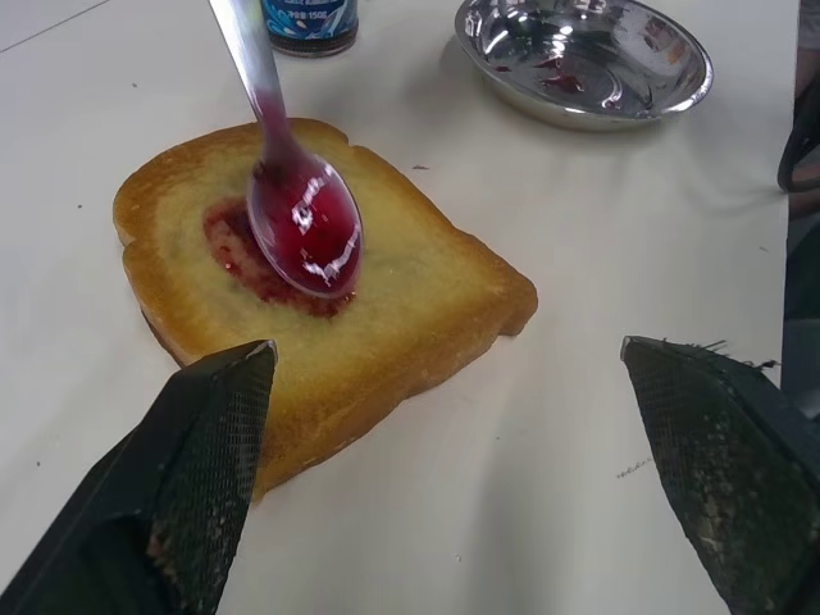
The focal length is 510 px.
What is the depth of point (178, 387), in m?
0.07
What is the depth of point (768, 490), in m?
0.06
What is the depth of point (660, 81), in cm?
28.2
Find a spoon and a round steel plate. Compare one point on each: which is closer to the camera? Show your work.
Spoon: at (291, 192), depth ≈ 13.9 cm
Round steel plate: at (582, 65), depth ≈ 29.4 cm
Depths: 13.9 < 29.4
Answer: spoon
